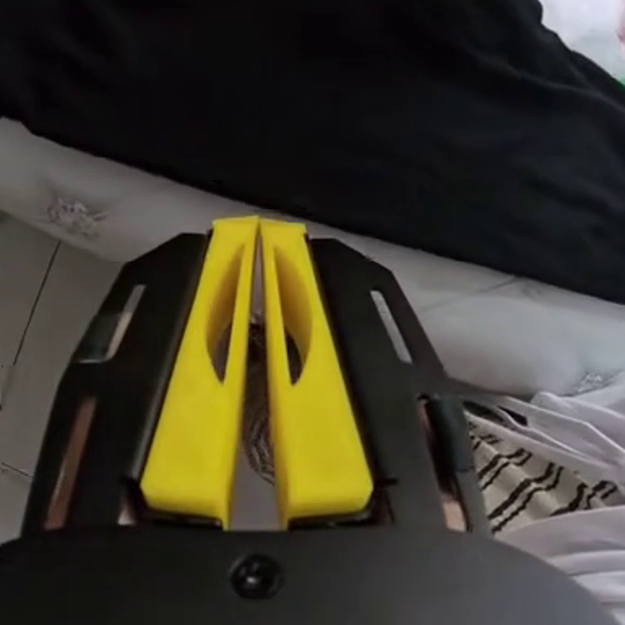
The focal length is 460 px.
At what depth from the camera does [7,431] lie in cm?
83.3

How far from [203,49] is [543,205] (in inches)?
8.39

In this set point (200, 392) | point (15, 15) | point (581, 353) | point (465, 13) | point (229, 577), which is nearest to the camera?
point (229, 577)

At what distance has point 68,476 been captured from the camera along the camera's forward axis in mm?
64

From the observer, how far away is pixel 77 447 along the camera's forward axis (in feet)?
0.220

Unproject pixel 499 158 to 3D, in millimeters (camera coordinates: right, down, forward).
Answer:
(110, -85, 244)

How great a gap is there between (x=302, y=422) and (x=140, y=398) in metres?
0.027

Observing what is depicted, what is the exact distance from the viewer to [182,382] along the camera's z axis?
78 millimetres

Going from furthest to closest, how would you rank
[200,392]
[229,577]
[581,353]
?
1. [581,353]
2. [200,392]
3. [229,577]

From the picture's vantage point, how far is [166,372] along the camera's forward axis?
0.258ft

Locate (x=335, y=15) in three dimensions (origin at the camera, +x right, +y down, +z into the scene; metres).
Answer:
(0.015, -0.157, 0.210)

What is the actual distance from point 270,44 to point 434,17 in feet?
0.345

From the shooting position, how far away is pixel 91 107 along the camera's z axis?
0.600ft

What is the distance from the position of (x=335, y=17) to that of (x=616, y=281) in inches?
9.78

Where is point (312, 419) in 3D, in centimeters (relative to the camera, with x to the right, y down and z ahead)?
(0.0, 1.8, 7.6)

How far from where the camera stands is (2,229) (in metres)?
0.808

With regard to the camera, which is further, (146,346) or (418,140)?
(418,140)

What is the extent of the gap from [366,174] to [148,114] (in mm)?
112

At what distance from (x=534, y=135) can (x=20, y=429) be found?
1.017 meters

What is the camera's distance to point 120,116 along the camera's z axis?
188 mm

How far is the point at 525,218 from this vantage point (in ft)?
0.820

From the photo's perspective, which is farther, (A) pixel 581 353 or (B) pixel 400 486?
(A) pixel 581 353

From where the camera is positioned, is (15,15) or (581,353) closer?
(15,15)
